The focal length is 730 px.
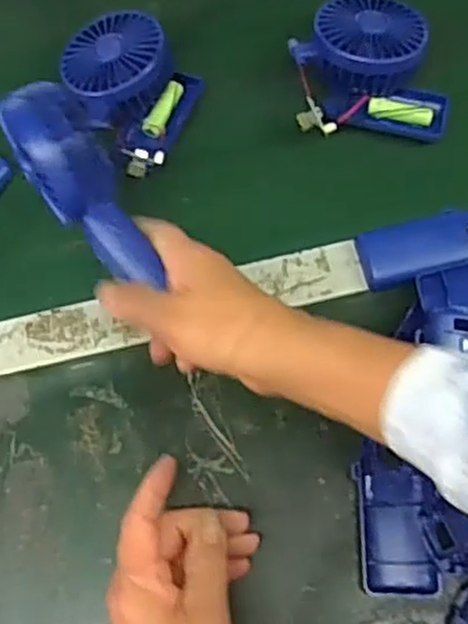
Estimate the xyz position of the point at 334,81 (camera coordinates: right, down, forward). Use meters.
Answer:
(0.077, -0.177, 0.556)

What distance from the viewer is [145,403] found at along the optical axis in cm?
50.0

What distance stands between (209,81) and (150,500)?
13.79 inches

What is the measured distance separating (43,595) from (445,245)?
0.348 meters

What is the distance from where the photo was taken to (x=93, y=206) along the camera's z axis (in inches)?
16.94

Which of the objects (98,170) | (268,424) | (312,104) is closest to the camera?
(98,170)

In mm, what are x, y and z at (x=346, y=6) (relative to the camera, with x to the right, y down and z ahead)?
(86, -234, 551)

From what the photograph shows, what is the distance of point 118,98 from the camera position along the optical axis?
0.540 metres

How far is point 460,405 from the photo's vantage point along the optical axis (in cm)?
33.8

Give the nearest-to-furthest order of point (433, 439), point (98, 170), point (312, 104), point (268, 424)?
point (433, 439) < point (98, 170) < point (268, 424) < point (312, 104)

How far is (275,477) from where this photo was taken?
48.2 cm

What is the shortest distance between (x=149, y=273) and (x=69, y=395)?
0.438 ft

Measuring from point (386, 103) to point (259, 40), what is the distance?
0.131 m

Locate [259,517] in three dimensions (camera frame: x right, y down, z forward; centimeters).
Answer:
(1.6, 13.2, 47.5)

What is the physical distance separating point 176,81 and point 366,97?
0.497 ft

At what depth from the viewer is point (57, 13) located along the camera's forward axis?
2.070 ft

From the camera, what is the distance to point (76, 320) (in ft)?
1.692

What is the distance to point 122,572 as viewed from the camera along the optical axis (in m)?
0.401

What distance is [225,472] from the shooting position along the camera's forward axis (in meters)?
0.484

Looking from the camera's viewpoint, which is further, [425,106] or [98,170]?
[425,106]

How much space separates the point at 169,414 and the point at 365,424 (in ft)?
0.555

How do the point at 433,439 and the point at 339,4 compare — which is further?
the point at 339,4

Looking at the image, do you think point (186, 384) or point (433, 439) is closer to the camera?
point (433, 439)
